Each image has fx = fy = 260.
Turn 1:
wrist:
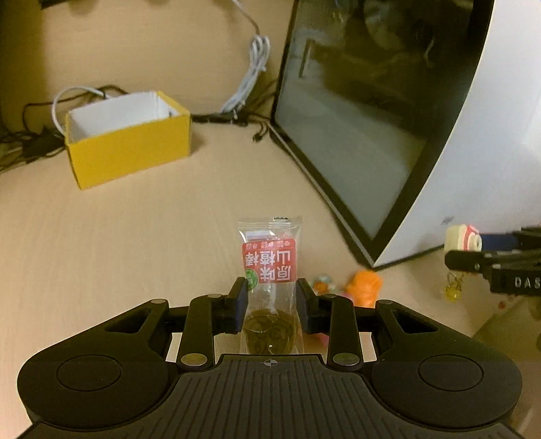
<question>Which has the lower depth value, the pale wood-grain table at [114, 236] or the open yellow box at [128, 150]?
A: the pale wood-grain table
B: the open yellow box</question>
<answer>A</answer>
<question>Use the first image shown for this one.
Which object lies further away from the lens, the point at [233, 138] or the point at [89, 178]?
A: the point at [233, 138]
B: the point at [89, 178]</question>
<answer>A</answer>
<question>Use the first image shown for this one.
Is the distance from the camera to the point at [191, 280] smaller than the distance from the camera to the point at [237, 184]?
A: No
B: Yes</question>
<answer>B</answer>
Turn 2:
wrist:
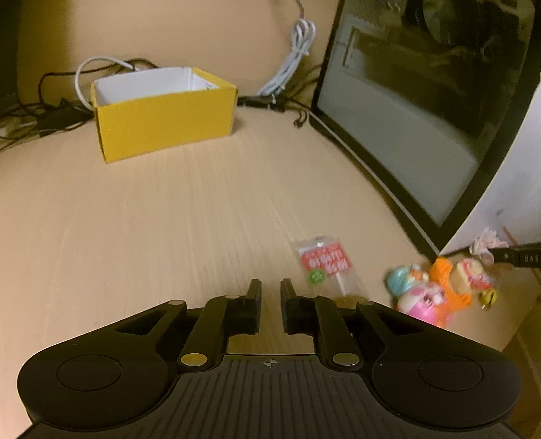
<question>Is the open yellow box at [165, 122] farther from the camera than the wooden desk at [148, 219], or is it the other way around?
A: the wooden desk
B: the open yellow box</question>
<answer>B</answer>
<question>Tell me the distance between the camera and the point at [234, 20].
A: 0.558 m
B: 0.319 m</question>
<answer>B</answer>
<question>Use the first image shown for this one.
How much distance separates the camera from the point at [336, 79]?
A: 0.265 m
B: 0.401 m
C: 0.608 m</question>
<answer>A</answer>
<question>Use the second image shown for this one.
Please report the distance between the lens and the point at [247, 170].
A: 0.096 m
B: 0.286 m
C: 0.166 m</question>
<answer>B</answer>
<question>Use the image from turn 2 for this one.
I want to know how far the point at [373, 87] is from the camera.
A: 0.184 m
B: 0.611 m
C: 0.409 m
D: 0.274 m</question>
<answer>D</answer>
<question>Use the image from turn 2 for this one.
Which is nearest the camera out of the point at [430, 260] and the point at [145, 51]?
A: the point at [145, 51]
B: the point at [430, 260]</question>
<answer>B</answer>
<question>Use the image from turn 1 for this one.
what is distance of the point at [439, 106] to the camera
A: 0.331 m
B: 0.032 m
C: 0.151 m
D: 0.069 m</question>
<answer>C</answer>
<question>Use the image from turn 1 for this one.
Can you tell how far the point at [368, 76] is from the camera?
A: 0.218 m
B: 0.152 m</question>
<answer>A</answer>
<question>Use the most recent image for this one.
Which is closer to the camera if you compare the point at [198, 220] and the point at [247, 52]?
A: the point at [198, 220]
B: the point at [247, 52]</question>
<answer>A</answer>
